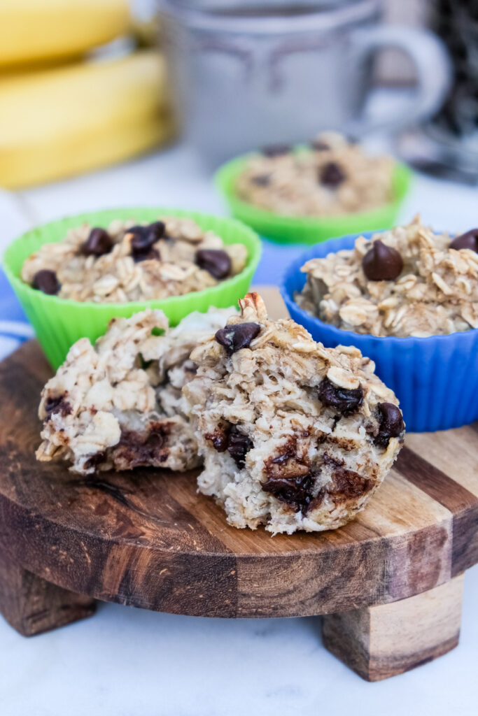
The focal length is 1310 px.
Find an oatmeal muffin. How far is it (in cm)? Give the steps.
Position in the image: (288, 424)
Endpoints: (217, 331), (355, 514)
Apparent size = √((355 - 217)² + (514 - 331)²) = 229 px
True size ≈ 5.6 cm
Depth = focal length × true size / apparent size = 1310 × 5.6 / 229 = 32.0 cm
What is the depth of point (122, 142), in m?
0.625
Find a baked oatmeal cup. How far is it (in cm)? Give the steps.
Position in the image: (314, 189)
Endpoints: (222, 191), (407, 187)
Apparent size = √((407 - 222)² + (191 - 187)²) = 185 px
True size ≈ 7.1 cm
Depth = focal length × true size / apparent size = 1310 × 7.1 / 185 = 50.3 cm
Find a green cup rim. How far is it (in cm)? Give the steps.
Position in the image: (300, 222)
Endpoints: (221, 193), (402, 201)
Apparent size = √((402 - 221)² + (201 - 193)²) = 181 px
True size ≈ 7.0 cm
Depth = focal length × true size / apparent size = 1310 × 7.0 / 181 = 50.7 cm
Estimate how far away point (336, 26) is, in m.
0.530
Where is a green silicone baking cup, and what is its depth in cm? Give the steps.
Position in the image: (308, 222)
Endpoints: (229, 207), (397, 214)
Apparent size = √((397 - 229)² + (214 - 207)²) = 168 px
True size ≈ 6.3 cm
Depth = focal length × true size / apparent size = 1310 × 6.3 / 168 = 49.1 cm
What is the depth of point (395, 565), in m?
0.317
